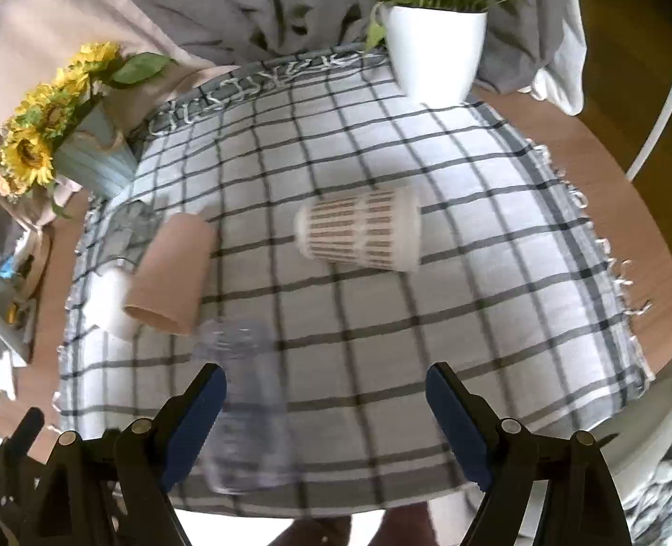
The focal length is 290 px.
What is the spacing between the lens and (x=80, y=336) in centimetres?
27.6

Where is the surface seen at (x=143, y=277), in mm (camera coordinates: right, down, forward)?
(-164, 2, 209)

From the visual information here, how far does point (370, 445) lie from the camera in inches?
7.37

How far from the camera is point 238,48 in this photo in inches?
14.28

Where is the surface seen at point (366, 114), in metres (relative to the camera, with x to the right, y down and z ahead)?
(0.042, -0.212, 0.347)

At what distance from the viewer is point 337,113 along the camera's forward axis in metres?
0.358

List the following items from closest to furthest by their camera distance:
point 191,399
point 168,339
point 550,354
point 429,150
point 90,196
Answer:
point 191,399 < point 550,354 < point 168,339 < point 429,150 < point 90,196

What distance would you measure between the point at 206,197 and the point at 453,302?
0.301m

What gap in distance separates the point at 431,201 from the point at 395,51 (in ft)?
0.724

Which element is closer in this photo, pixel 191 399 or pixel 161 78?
pixel 191 399

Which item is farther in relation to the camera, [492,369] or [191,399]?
[492,369]

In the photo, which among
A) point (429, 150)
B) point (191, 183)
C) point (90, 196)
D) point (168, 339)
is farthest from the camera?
point (90, 196)

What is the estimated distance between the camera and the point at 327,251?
223mm

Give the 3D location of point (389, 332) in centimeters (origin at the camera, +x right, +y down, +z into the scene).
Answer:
(4.2, 4.7, 22.4)

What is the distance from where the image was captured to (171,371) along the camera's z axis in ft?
0.778

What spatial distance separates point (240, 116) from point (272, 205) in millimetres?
220

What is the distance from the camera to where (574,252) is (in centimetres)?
22.0

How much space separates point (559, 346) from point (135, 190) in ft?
1.917

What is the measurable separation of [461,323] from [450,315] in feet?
0.037

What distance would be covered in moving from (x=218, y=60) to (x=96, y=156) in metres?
0.286

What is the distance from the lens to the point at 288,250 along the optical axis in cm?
27.2

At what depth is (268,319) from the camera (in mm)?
245

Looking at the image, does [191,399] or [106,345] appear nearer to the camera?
[191,399]
